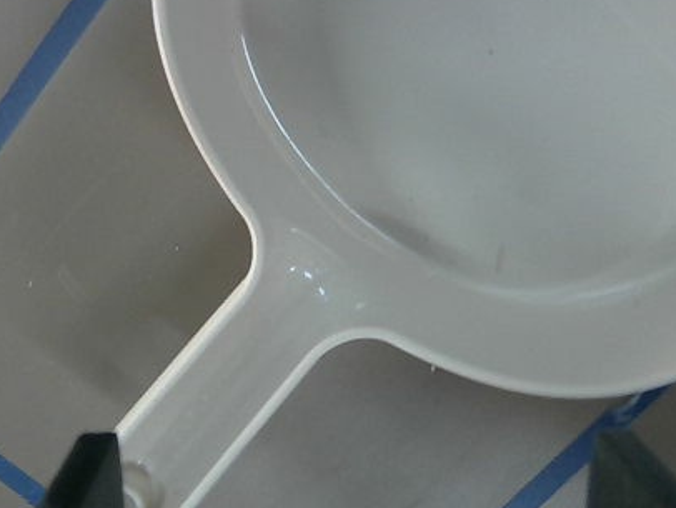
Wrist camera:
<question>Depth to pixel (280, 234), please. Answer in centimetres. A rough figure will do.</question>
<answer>Approximately 26 cm</answer>
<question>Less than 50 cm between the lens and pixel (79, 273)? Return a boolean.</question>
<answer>True</answer>
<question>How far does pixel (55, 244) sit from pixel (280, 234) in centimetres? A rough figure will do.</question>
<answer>Approximately 10 cm</answer>
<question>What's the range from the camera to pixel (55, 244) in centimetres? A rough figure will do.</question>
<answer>Approximately 31 cm</answer>
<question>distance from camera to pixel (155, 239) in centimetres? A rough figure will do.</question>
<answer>Approximately 30 cm</answer>
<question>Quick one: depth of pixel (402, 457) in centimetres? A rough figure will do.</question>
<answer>Approximately 31 cm</answer>
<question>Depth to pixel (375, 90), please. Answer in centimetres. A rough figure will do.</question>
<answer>Approximately 28 cm</answer>
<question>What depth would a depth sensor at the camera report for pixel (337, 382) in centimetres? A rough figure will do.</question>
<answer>Approximately 31 cm</answer>
